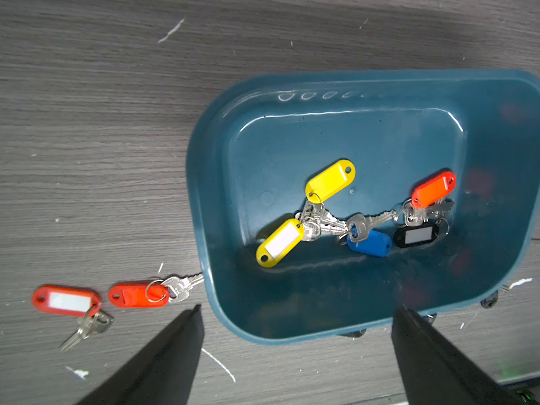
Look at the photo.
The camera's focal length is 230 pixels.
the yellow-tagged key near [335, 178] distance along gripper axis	12 centimeters.
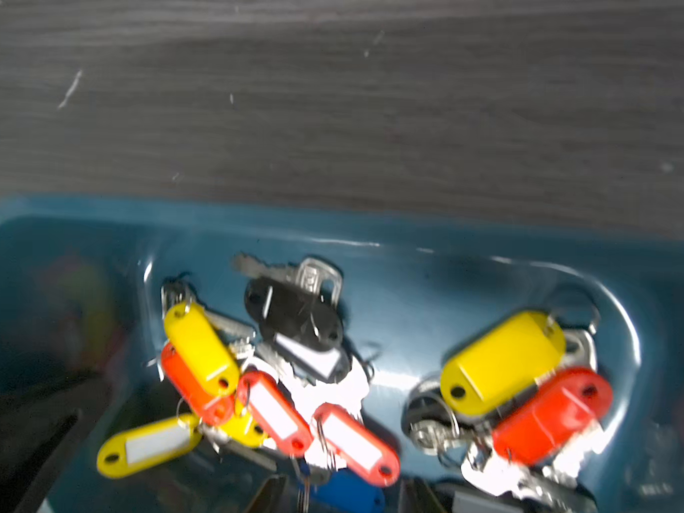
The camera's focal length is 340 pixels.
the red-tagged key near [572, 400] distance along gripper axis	3 centimeters.
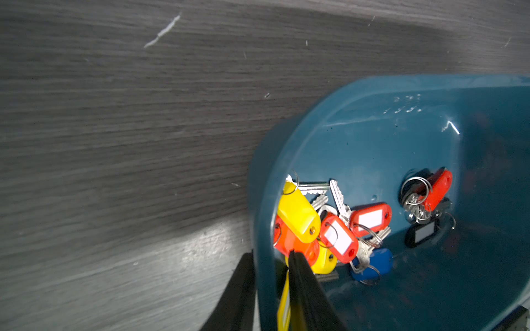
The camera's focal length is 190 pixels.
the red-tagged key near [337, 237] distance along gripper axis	3 centimeters.
